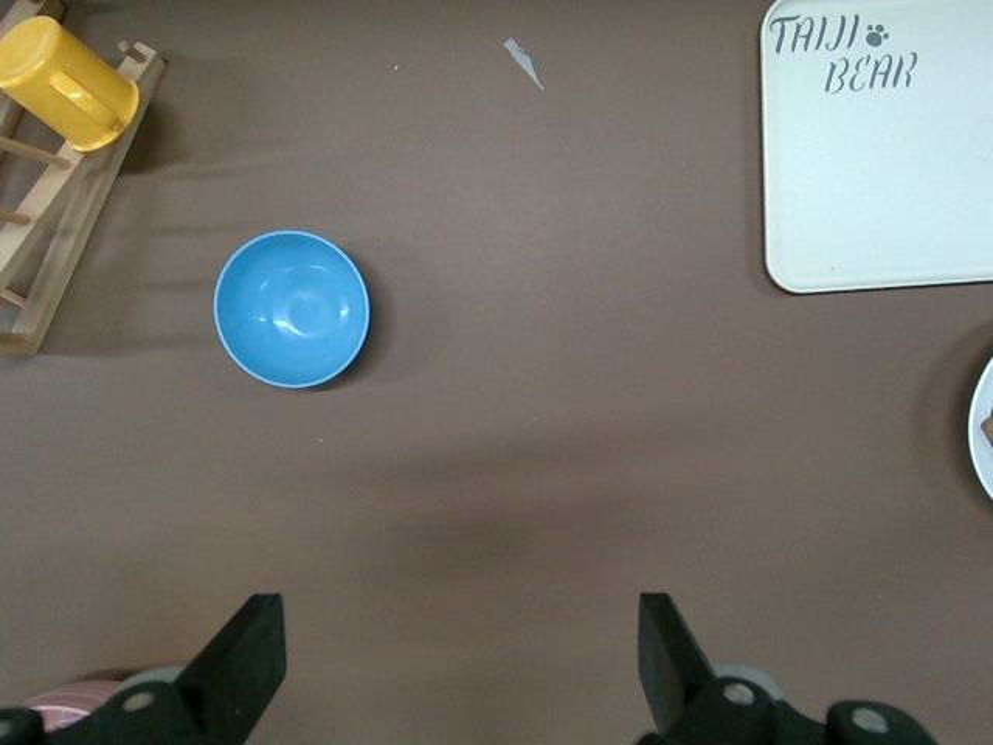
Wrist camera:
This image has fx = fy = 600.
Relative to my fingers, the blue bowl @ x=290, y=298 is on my left.
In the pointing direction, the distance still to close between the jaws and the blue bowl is 15.5 inches.
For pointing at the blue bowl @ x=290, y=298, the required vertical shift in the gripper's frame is up.
